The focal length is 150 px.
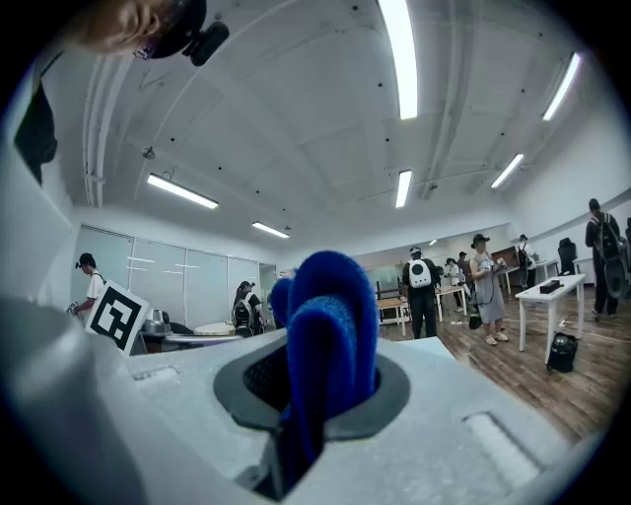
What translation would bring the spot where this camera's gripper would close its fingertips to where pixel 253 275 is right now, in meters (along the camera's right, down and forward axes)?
(-1.887, 0.588, 4.121)

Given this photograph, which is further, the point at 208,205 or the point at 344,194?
the point at 344,194

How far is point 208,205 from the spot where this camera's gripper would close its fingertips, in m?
2.902

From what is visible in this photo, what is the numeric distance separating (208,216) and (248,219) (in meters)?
1.201

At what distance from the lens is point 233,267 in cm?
361.8

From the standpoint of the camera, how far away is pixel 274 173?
2856 millimetres

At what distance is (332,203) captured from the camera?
13.603ft

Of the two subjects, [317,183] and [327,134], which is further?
[317,183]

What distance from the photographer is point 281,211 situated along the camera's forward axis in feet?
13.946

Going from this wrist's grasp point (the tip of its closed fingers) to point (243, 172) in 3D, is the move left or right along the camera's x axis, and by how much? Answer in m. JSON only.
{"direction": "left", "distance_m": 1.509}

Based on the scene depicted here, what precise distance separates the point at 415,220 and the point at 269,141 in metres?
4.182

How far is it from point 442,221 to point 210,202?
5.574m

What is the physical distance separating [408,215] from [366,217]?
50.48 inches

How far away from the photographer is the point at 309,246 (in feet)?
16.726

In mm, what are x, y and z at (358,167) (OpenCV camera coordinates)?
(885, -1880, 2891)

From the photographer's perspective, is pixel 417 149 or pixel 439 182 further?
pixel 439 182

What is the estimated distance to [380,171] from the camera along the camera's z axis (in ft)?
9.713

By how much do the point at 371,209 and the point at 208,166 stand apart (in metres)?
4.356

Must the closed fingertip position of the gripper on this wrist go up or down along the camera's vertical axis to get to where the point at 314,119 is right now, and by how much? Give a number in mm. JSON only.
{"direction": "up", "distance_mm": 2156}

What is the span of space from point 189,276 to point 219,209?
74.94 inches

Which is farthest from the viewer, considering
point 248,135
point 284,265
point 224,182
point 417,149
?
point 284,265

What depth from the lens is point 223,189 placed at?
2905 mm

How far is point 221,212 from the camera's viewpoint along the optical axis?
11.780 ft

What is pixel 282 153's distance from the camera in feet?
7.959

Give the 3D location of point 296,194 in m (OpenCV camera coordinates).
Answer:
(-0.538, -1.518, 3.632)

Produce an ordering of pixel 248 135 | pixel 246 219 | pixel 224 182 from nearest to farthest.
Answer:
pixel 248 135 → pixel 224 182 → pixel 246 219

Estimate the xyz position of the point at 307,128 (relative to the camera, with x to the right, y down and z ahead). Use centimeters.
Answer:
(-16.7, -205.3, 201.1)
